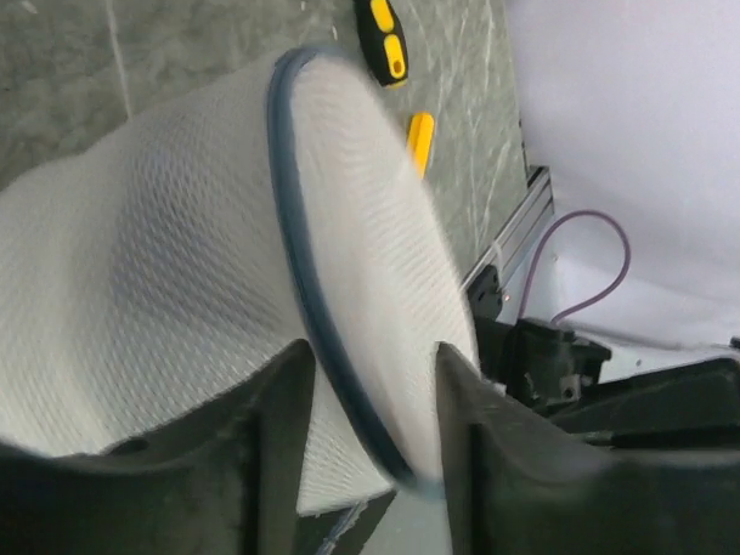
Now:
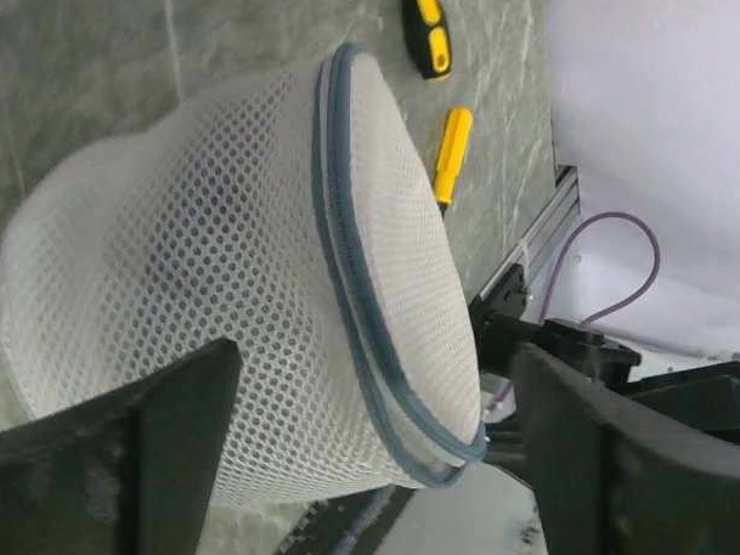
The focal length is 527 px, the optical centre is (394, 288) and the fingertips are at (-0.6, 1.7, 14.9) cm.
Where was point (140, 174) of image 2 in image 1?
[95, 189]
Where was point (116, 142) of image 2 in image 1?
[66, 160]
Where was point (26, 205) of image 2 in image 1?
out of view
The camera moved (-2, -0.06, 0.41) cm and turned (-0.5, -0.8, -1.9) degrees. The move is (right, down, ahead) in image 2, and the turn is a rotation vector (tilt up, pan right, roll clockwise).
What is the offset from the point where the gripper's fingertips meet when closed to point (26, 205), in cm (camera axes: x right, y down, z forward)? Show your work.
In image 1: out of view, so can't triangulate
Depth by eye ≈ 18.8 cm
Right of the camera ≈ -13.3 cm
Down from the camera ≈ -3.0 cm
Offset = (right, down, depth) − fingertips = (-13.3, -3.0, 18.8) − (-0.6, 1.7, 14.9) = (-12.7, -4.7, 3.9) cm
Is that point where the fingertips would close? no
